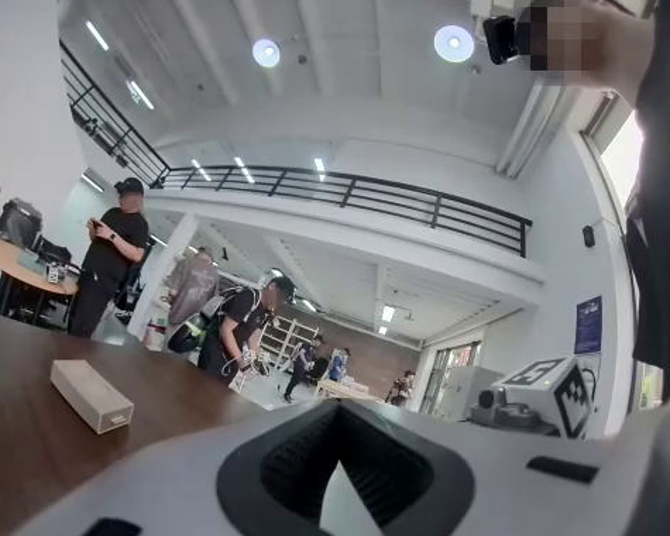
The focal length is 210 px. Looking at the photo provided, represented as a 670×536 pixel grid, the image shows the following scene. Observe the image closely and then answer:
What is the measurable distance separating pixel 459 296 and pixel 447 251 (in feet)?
4.344

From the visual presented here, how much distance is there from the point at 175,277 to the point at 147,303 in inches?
73.03

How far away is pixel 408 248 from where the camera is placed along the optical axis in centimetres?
241.1

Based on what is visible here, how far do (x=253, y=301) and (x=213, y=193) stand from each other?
282.1 cm

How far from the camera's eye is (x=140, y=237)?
1.411m

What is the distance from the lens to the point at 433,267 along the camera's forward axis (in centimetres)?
227.4

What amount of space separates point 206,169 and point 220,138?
4.485 ft

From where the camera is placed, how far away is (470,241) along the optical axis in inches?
89.58

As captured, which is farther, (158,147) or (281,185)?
(158,147)

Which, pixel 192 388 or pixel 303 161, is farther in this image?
pixel 303 161

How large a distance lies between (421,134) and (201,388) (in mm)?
4696

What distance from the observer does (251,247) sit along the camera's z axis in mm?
4806

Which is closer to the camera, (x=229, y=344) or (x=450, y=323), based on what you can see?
(x=229, y=344)

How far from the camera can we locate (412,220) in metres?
2.801

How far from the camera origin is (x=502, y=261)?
2.109 metres

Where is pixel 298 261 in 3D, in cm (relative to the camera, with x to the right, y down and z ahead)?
(-78.8, -14.3, 457.0)

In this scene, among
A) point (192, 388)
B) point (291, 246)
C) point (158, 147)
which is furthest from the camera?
point (158, 147)

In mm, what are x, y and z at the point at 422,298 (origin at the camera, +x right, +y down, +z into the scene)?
(1632, 545, 3786)

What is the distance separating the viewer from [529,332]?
74.75 inches

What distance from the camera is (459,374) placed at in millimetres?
2455

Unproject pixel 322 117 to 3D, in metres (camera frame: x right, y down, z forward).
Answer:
(-0.268, -3.269, 4.210)

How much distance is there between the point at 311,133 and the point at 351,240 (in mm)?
3084

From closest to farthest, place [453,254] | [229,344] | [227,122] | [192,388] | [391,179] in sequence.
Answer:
1. [192,388]
2. [229,344]
3. [453,254]
4. [391,179]
5. [227,122]
